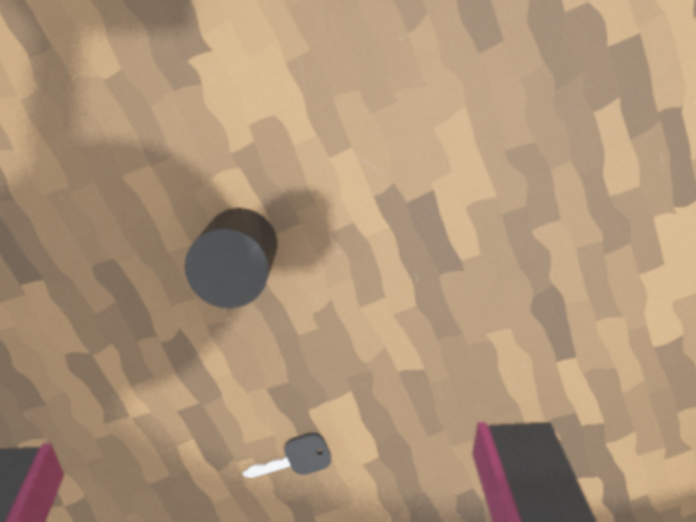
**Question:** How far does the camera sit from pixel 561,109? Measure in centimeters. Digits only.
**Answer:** 26.8

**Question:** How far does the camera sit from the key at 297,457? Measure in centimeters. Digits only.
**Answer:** 32.5

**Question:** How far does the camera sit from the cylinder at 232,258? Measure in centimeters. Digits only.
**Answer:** 24.8

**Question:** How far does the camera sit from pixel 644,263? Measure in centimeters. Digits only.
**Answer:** 29.3

